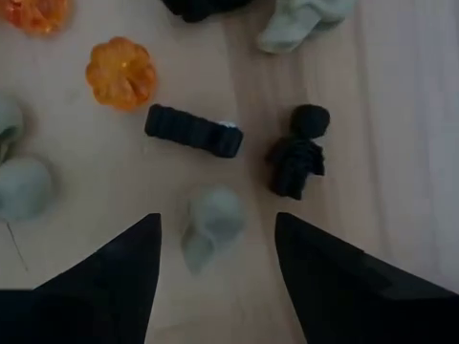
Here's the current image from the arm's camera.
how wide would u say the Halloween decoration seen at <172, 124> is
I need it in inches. Roughly 0.4 in.
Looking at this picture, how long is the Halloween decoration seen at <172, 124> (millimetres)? It's 34 mm long.
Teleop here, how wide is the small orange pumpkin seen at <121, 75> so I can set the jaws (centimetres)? Best guess: 2.2 cm.
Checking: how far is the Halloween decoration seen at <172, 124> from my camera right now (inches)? 4.2 in from the camera.
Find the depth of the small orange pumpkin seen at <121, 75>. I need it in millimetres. That's 102 mm.
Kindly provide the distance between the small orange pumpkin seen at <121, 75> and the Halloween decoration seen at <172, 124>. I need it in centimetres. Somewhere around 2.3 cm.
